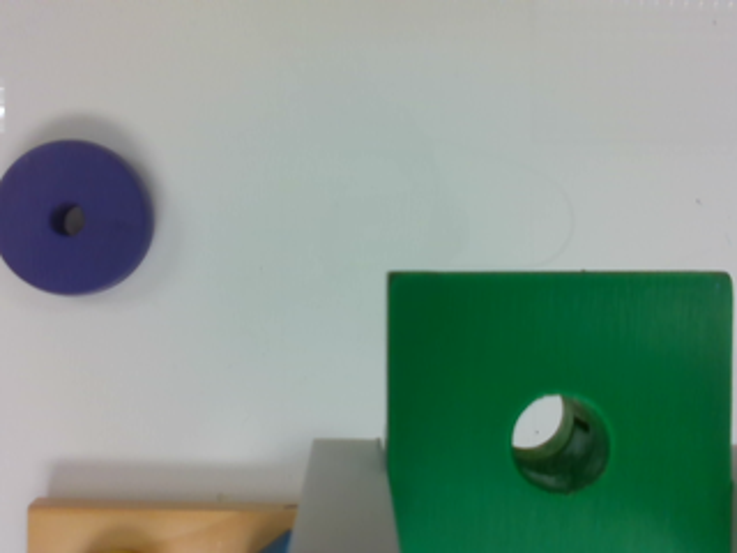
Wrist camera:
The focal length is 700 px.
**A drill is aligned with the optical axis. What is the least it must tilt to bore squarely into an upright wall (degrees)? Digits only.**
89

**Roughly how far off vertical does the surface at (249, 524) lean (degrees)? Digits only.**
89

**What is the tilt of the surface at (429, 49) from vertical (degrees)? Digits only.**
90

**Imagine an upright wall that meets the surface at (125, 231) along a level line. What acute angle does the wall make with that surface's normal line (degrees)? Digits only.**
7

